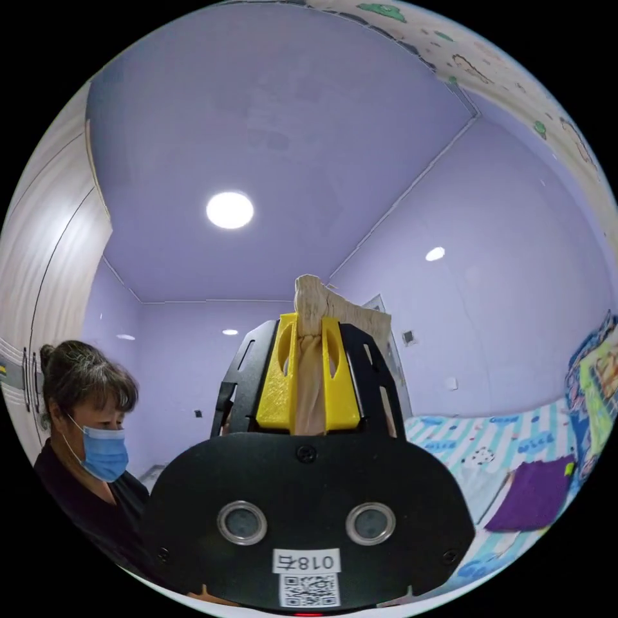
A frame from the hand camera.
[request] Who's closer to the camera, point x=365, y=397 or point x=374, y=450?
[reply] Point x=374, y=450
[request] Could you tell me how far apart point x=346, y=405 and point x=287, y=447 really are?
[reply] 28 millimeters
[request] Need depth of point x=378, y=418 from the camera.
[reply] 59 millimeters
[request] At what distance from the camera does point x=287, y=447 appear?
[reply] 46 millimeters
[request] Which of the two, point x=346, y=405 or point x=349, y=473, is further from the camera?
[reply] Point x=346, y=405
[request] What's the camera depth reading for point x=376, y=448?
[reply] 45 millimeters
